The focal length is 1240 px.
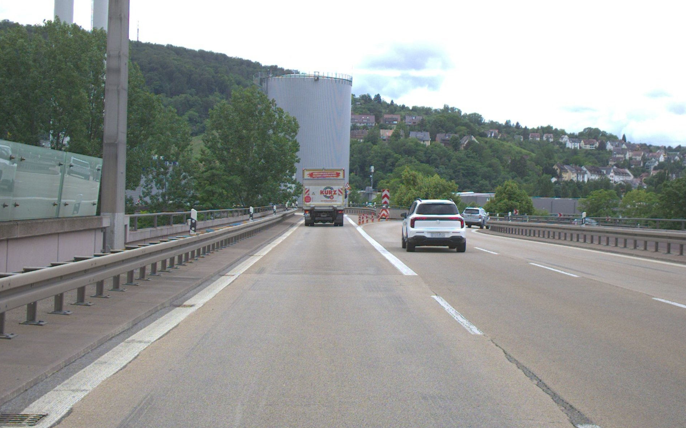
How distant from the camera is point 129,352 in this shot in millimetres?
12084

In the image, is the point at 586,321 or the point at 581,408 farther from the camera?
the point at 586,321

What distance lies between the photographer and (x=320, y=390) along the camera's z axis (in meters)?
9.83

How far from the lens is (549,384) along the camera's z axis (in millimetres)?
10289

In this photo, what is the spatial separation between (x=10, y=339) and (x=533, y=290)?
11802mm

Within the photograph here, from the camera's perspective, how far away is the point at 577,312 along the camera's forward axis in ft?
57.1

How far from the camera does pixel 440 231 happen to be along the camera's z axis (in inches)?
1484

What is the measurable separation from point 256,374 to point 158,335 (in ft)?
10.5

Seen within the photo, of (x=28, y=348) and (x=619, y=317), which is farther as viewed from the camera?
(x=619, y=317)

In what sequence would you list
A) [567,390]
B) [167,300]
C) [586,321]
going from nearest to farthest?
[567,390] → [586,321] → [167,300]

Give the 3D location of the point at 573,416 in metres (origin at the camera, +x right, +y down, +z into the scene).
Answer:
(1.61, 1.40, 8.61)

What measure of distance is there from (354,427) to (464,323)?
743 cm

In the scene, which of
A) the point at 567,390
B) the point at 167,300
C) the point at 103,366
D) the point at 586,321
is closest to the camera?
the point at 567,390

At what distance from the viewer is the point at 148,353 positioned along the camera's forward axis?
12.0 m

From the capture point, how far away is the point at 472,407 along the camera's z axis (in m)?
9.19

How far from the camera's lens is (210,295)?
776 inches

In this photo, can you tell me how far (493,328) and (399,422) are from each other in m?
6.60

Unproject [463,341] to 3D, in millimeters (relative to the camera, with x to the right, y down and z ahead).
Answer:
(1305, 1380, 13449)

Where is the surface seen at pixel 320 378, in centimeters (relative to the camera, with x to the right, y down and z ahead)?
(-19, 139, 1048)

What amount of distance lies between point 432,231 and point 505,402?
28.4 metres

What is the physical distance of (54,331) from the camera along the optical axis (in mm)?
13013

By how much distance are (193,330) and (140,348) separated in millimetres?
1931

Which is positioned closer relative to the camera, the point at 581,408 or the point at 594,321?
the point at 581,408
